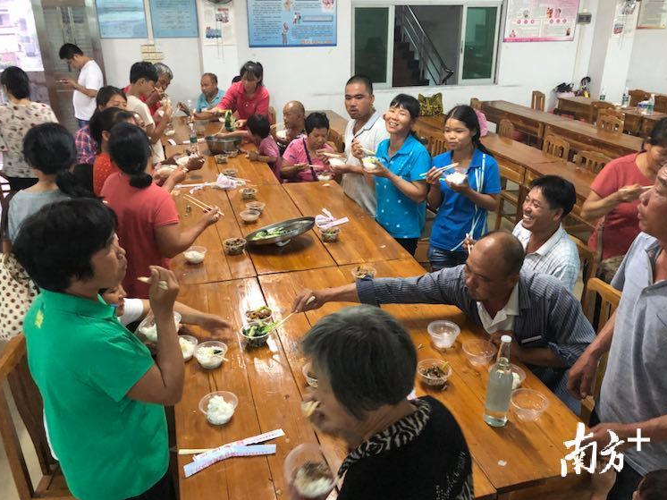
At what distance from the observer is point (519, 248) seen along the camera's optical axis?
192 cm

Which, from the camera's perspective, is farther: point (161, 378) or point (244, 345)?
point (244, 345)

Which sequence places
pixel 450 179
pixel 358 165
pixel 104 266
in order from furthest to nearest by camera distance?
1. pixel 358 165
2. pixel 450 179
3. pixel 104 266

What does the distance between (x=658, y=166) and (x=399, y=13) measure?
7.30 m

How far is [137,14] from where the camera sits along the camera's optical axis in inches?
290

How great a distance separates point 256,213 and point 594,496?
256 centimetres

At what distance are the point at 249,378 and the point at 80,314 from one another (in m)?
0.74

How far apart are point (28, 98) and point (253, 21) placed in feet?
14.0

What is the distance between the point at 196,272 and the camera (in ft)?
9.14

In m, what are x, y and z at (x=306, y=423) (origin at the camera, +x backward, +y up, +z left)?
(-1.72, -0.57, 0.09)

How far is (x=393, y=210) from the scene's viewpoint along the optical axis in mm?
3448

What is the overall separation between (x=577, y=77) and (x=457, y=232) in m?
7.53

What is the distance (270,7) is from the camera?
763 centimetres

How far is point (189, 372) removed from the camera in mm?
1974

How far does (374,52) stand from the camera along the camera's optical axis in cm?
849

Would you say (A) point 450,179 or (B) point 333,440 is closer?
(B) point 333,440

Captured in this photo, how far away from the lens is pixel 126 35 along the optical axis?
7.43 m

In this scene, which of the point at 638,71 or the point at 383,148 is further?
the point at 638,71

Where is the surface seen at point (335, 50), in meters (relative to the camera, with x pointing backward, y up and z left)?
(-8.08, 3.06, -0.03)

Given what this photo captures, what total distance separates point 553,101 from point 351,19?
12.8 feet

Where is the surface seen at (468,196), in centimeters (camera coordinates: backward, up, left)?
(-308, 31, -79)

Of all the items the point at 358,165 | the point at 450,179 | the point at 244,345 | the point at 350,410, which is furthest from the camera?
the point at 358,165

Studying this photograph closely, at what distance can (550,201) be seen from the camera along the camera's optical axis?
2464mm
